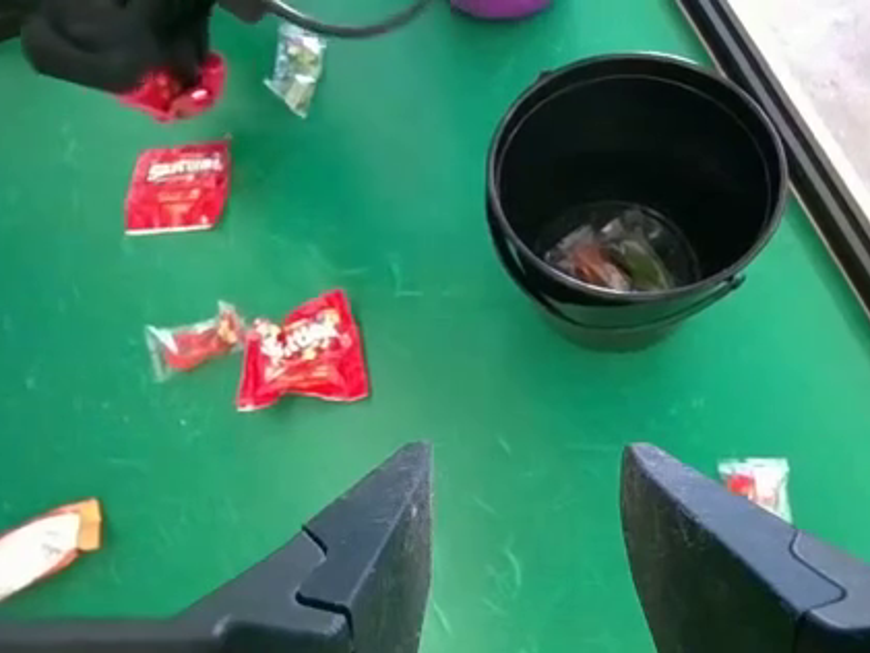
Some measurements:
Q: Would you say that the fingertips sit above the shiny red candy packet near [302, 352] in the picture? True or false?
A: False.
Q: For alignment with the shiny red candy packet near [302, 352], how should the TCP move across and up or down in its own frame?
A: Left: 12.4 cm, then down: 8.5 cm.
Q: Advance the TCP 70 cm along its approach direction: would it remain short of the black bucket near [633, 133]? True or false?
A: False.
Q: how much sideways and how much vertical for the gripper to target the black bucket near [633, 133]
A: Right: 8.0 cm, then up: 4.5 cm.
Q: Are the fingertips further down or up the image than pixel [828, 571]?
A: Up.
